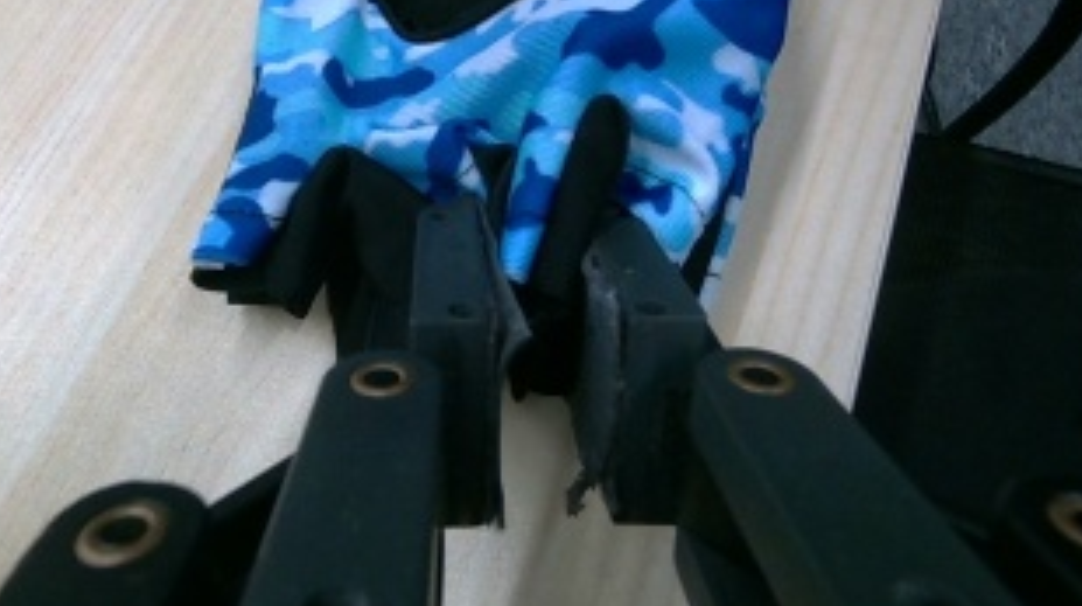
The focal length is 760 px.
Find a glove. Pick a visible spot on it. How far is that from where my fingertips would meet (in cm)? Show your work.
Where the fingertips would meet: at (527, 253), depth: about 11.4 cm
Glove: at (470, 12), depth: about 9.9 cm
Ahead = object depth - fingertip depth = 9.9 - 11.4 = -1.5 cm
Right of the fingertips: about -0.8 cm
Down from the fingertips: about -3.2 cm
Total distance = sqrt(ahead^2 + right^2 + down^2) = sqrt((-1.5)^2 + (-0.8)^2 + (-3.2)^2) = 3.6 cm
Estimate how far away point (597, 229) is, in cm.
8.7
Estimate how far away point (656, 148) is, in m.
0.093
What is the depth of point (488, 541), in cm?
10.4
